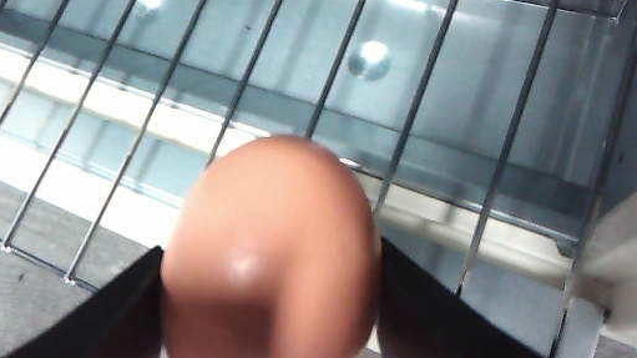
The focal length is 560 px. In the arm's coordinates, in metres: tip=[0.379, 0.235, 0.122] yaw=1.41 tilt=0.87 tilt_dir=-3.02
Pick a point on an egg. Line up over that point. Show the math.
Egg: at (271, 277)
Where the gripper would land: (272, 260)
Error right in the image ~ 0.010 m
Error up in the image ~ -0.011 m
Image right, in the arm's axes = (cos(yaw), sin(yaw)) = (cos(1.41), sin(1.41)) = (0.160, 0.987)
Image up, in the arm's axes = (-sin(yaw), cos(yaw)) = (-0.987, 0.160)
Move = error right * image right + error up * image up = 0.010 * (0.160, 0.987) + (-0.011) * (-0.987, 0.160) = (0.012, 0.008) m
New position = tip + move = (0.379, 0.235) + (0.012, 0.008) = (0.391, 0.243) m
Length of the move = sqrt(0.012**2 + 0.008**2) = 0.014 m
Lined up already (within 0.02 m)? 0.014 < 0.02, so yes
